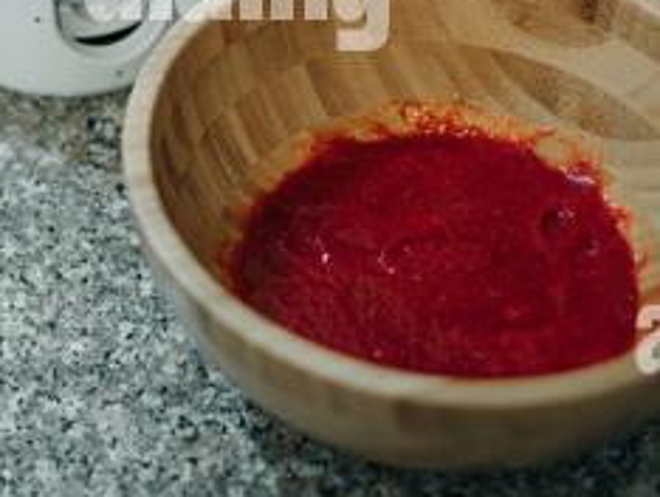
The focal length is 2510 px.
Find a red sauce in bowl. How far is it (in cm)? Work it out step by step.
Location: (444, 255)
Opposite edges: (243, 232), (636, 278)
Size in pixels = √((636 - 243)² + (278 - 232)²) = 396 px
Physical size ≈ 13.3 cm
Depth = focal length × physical size / size in pixels = 2510 × 13.3 / 396 = 84.3 cm
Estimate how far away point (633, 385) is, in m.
0.739
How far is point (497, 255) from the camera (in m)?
0.845
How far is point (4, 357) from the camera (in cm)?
86.5
